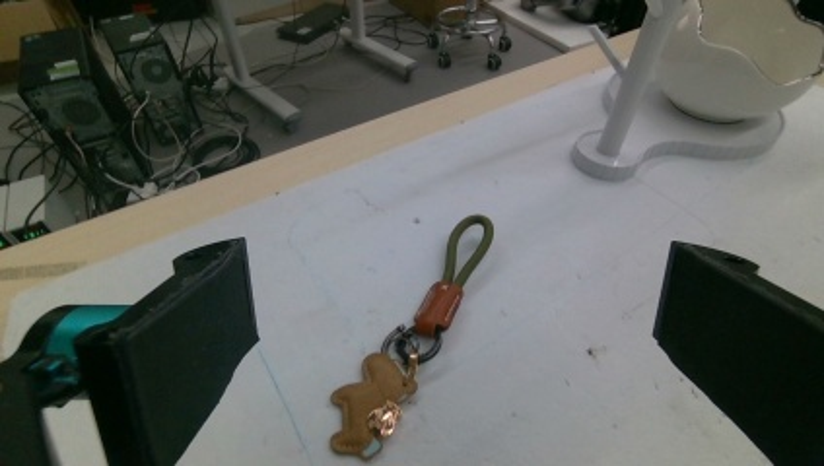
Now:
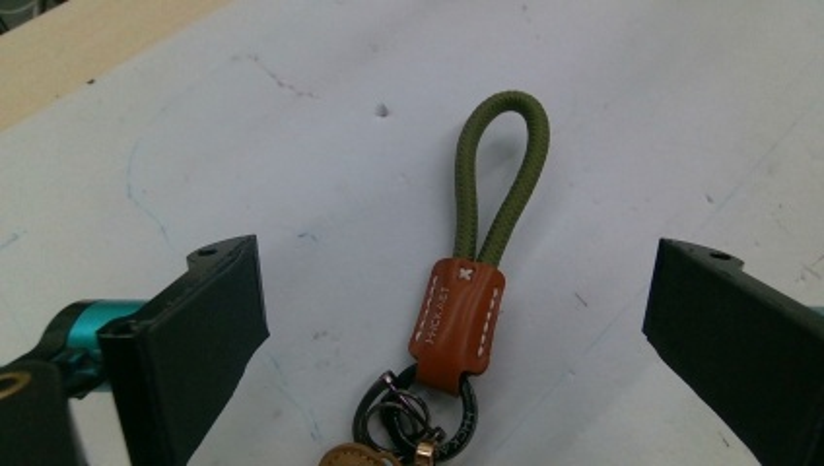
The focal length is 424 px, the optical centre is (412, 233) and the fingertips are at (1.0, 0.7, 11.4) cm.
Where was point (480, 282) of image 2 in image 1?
[451, 292]
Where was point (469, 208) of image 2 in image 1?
[451, 262]
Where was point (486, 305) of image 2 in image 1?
[452, 301]
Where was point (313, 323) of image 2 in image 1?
[369, 306]
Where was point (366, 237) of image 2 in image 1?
[400, 273]
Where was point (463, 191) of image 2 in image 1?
[449, 255]
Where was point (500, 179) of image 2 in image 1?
[470, 255]
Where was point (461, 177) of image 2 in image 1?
[449, 249]
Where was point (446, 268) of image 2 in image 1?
[436, 285]
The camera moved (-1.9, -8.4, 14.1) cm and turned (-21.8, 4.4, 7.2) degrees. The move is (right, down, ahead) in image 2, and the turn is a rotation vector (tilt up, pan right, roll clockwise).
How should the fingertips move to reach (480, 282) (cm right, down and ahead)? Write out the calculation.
Same point in image 1: (451, 292)
Lens distortion: small
Corrected for the turn = (451, 292) rotated by (21.8, -4.4, -7.2) degrees = (415, 125)
Parallax in y = 125 - 282 = -157 px
Pixels from centre = 125 - 233 = -108 px
Depth = (focal length · move down - pixels from centre · move ahead) / parallax = (424 · (-8.4) - (-108) · 14.1) / (-157) = (-3561.6 - (-1522.8)) / (-157) = -2038.8 / (-157) = 13.0 cm
Right of the camera = (x - centre x) · depth / focal length = (480 - 412) · 13.0 / 424 = 2.1 cm
Down from the camera = (y - centre y) · depth / focal length = (282 - 233) · 13.0 / 424 = 1.5 cm
From the fingertips = (right, down, depth) - fingertips = (2.1, 1.5, 13.0) - (1.0, 0.7, 11.4) = (1.1, 0.8, 1.6) cm
Between the fingers? maybe
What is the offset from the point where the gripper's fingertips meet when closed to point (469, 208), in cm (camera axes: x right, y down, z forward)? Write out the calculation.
Same point in image 1: (451, 262)
Lens distortion: small
Corrected for the turn = (451, 262) rotated by (21.8, -4.4, -7.2) degrees = (412, 93)
Parallax in y = 93 - 208 = -115 px
Pixels from centre = 93 - 233 = -140 px
Depth = (focal length · move down - pixels from centre · move ahead) / parallax = (424 · (-8.4) - (-140) · 14.1) / (-115) = (-3561.6 - (-1974)) / (-115) = -1587.6 / (-115) = 13.8 cm
Right of the camera = (x - centre x) · depth / focal length = (469 - 412) · 13.8 / 424 = 1.9 cm
Down from the camera = (y - centre y) · depth / focal length = (208 - 233) · 13.8 / 424 = -0.8 cm
From the fingertips = (right, down, depth) - fingertips = (1.9, -0.8, 13.8) - (1.0, 0.7, 11.4) = (0.9, -1.5, 2.4) cm
Between the fingers? no
